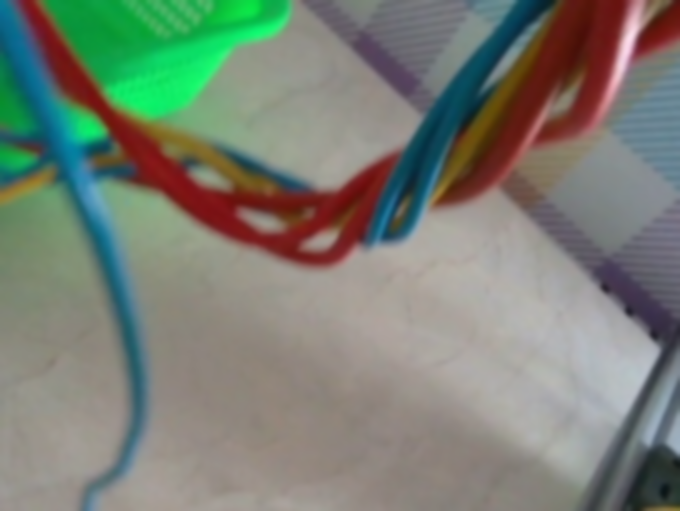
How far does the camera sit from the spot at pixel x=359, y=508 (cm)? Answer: Close to 33.4 cm.
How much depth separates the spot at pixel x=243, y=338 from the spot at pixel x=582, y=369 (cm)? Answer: About 14.6 cm further away.
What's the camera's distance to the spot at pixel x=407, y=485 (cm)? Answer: Around 35.9 cm.
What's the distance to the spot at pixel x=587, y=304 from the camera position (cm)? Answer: Roughly 58.0 cm from the viewpoint.
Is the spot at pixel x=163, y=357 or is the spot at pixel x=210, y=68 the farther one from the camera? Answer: That would be the spot at pixel x=210, y=68.
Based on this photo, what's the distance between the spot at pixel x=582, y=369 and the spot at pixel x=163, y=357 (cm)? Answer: Around 32.3 cm, point to point.
